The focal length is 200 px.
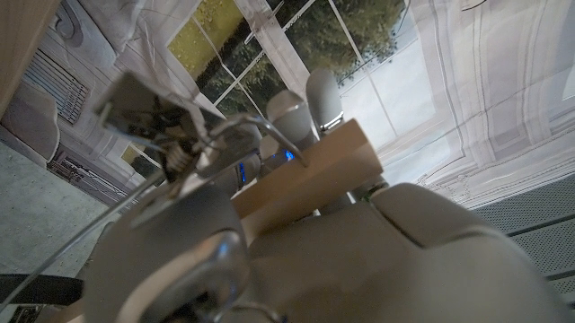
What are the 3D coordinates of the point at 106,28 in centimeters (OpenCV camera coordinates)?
(-34.0, -24.5, 38.4)

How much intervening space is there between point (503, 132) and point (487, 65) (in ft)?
0.543

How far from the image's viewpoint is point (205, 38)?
35.9 cm

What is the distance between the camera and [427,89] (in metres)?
0.351

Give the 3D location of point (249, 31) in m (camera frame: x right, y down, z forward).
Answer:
(-0.055, -0.203, 0.328)

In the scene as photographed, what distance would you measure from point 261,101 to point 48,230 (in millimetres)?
762

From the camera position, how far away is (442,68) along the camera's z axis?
32.9cm

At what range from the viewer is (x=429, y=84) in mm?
345

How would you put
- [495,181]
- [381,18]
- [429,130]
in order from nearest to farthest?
1. [381,18]
2. [429,130]
3. [495,181]

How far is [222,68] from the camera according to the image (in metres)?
0.370

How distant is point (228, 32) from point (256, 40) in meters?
0.055

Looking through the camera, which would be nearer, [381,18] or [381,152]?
[381,18]

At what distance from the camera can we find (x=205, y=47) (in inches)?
14.37

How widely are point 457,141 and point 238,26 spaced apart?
0.477 meters

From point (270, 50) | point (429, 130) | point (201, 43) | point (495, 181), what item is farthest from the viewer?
point (495, 181)

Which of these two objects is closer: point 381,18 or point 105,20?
point 381,18

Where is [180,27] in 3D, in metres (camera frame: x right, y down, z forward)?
(-0.185, -0.230, 0.359)

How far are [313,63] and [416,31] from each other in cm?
14.9

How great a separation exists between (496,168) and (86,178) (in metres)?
1.069

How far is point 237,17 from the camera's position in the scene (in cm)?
32.8

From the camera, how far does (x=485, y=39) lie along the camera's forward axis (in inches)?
11.84

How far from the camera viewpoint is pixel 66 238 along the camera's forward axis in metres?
0.629

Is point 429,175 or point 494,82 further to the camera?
point 429,175
